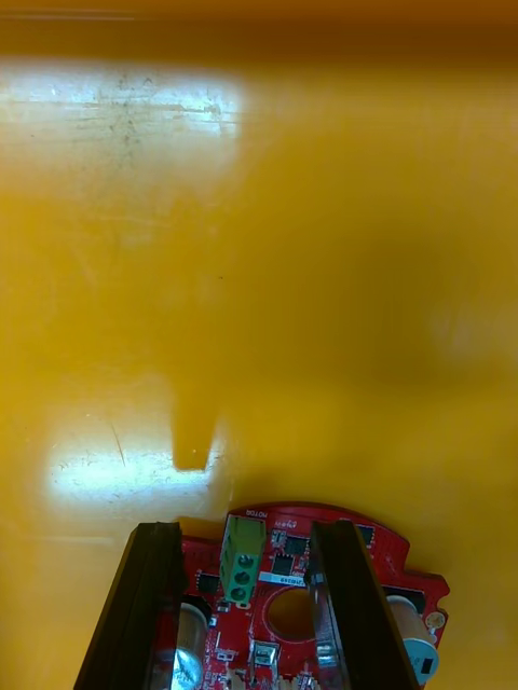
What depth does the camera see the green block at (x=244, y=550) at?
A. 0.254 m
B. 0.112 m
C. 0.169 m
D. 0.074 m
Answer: B
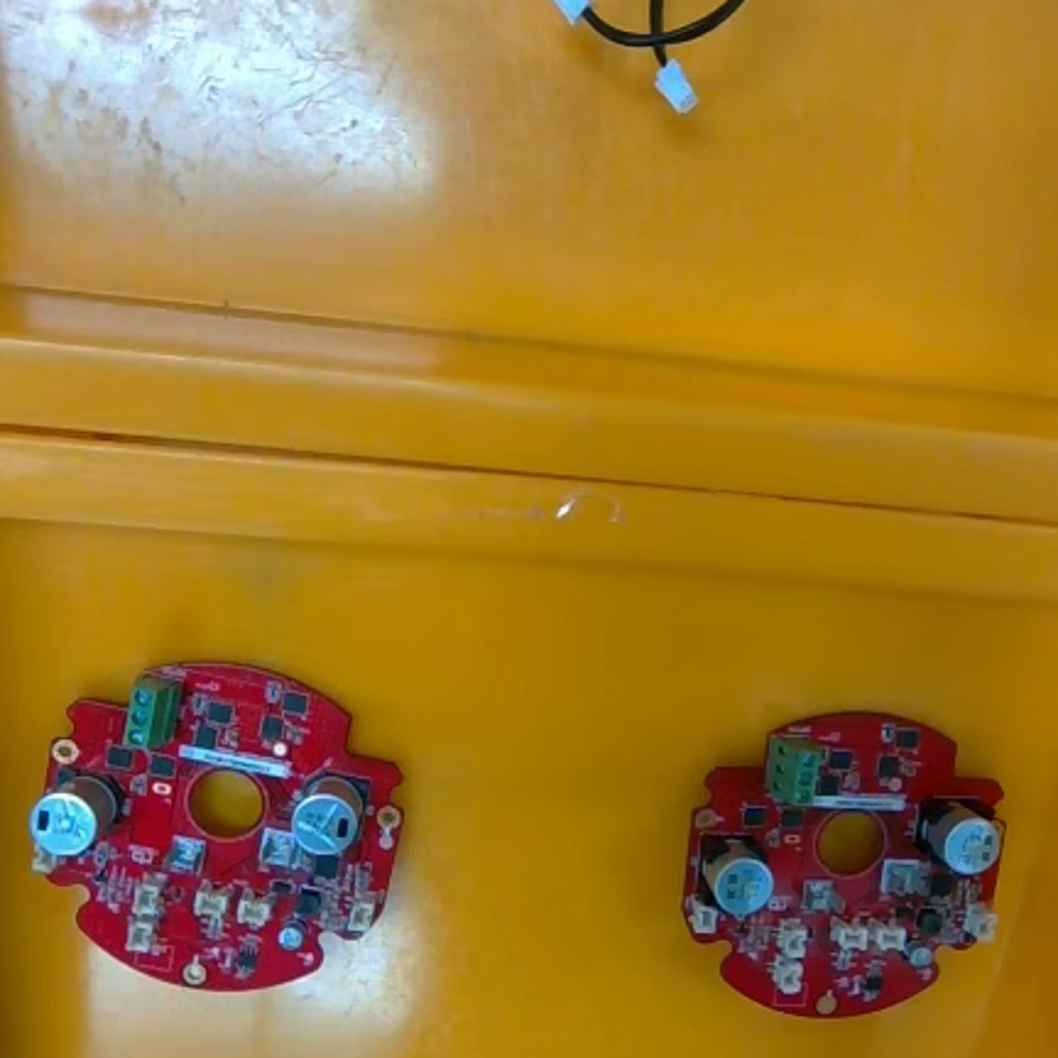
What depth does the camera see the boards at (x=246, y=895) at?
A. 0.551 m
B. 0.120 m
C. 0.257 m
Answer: C
